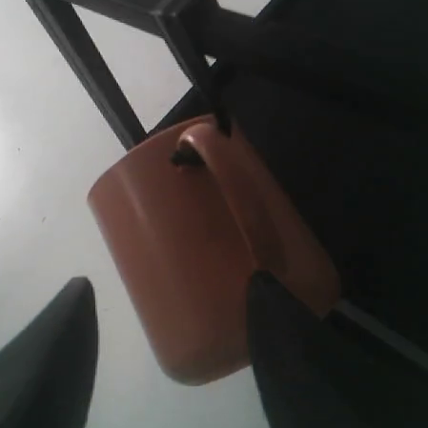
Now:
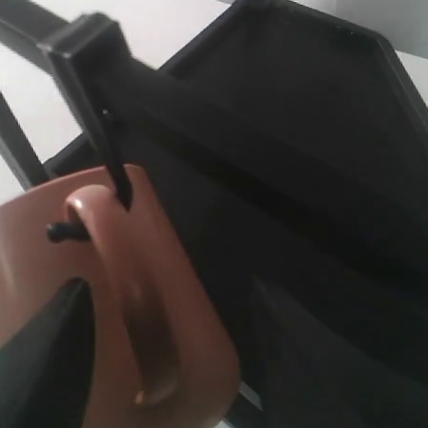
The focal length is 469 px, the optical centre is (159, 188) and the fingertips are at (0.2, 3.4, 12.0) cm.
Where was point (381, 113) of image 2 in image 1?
out of view
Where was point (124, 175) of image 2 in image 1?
[224, 111]
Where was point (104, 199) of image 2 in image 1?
[210, 131]
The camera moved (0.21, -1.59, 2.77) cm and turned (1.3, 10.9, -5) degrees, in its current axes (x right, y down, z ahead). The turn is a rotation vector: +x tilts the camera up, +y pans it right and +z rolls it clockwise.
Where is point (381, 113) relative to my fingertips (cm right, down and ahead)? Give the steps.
In image 1: out of view, so can't triangulate
Depth by eye ≈ 28.1 cm
Right of the camera = (x − centre x) × depth / focal length = (381 − 159) × 28.1 / 469 = 13.3 cm
Down from the camera = (y − centre y) × depth / focal length = (113 − 188) × 28.1 / 469 = -4.5 cm
Offset = (right, down, depth) − fingertips = (13.3, -4.5, 28.1) − (0.2, 3.4, 12.0) = (13.1, -7.9, 16.1) cm
If I closed now, would that point be between the fingertips? no
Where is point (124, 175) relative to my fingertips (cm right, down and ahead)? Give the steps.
In image 1: (224, 111)
Lens distortion: small
Without the rotation = (224, 111) rotated by (-1.3, -10.9, 5) degrees = (140, 125)
Shift in y = 125 − 175 = -50 px
Pixels from centre = 125 − 188 = -63 px
Depth = (focal length × move down − pixels from centre × move ahead) / shift = (469 × (-1.59) − (-63) × 2.77) / (-50) = (-745.71 − (-174.51)) / (-50) = -571.2 / (-50) = 11.4 cm
Right of the camera = (x − centre x) × depth / focal length = (124 − 159) × 11.4 / 469 = -0.9 cm
Down from the camera = (y − centre y) × depth / focal length = (175 − 188) × 11.4 / 469 = -0.3 cm
Offset = (right, down, depth) − fingertips = (-0.9, -0.3, 11.4) − (0.2, 3.4, 12.0) = (-1.1, -3.7, -0.6) cm
If I closed now, would that point be between the fingertips? no
